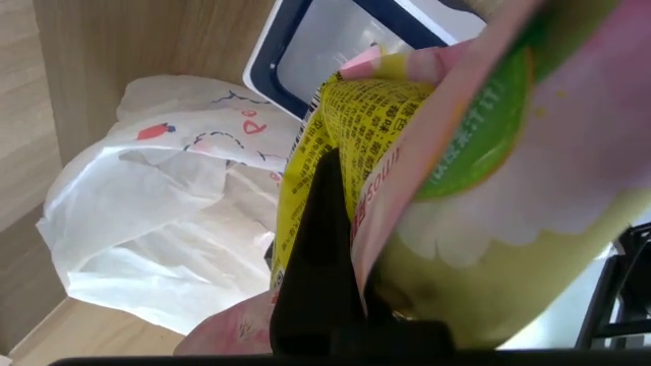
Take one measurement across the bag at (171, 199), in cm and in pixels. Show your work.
True span ≈ 22.0 cm
Edges: (133, 314), (211, 80)
Apparent span = √((211 - 133)² + (314 - 80)²) = 247 px
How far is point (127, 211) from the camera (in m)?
0.325
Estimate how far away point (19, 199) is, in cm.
50.7
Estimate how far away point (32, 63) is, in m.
0.359
